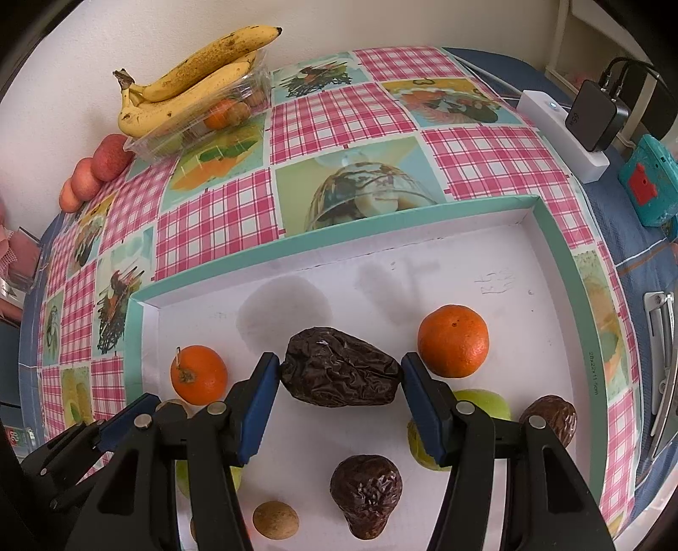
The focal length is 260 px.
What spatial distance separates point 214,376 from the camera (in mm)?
127

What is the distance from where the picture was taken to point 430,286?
0.14 metres

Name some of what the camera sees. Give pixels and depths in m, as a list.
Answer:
- wrinkled date (341,373): 0.105 m
- white tray (487,254): 0.142 m

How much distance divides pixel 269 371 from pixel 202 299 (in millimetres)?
96

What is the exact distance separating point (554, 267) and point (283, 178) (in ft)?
0.65

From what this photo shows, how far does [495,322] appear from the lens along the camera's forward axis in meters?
0.13

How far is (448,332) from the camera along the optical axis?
0.352 ft

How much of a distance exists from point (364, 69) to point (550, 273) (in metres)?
0.30

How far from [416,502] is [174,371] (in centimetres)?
15.5

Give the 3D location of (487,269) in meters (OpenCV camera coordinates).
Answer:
(0.091, -0.013, 0.139)

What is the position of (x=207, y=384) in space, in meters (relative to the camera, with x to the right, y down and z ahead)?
(-0.071, 0.050, 0.122)

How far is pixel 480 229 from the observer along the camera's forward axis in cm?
14.6

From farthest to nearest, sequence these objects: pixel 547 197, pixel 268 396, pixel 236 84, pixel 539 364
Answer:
pixel 236 84 > pixel 547 197 > pixel 539 364 > pixel 268 396

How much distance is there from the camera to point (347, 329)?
0.471 ft

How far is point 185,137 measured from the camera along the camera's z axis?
0.22 m

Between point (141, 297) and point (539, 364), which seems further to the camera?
point (141, 297)

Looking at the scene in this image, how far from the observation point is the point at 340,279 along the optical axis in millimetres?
153

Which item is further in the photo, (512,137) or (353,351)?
(512,137)
